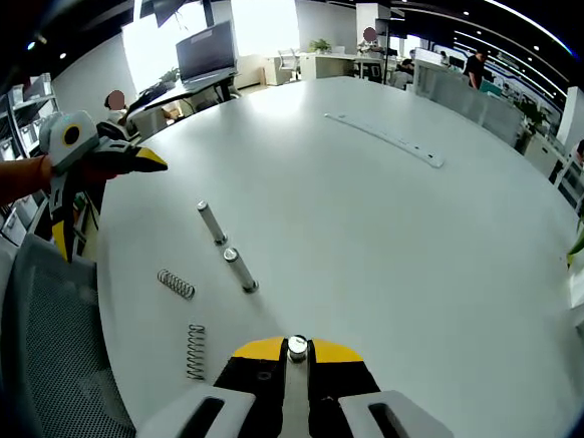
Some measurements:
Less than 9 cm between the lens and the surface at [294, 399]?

No.

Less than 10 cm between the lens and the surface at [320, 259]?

No.

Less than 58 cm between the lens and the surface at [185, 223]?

Yes.

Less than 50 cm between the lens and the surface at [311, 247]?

Yes.

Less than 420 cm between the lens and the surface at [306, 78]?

Yes.

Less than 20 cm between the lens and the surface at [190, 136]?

No.

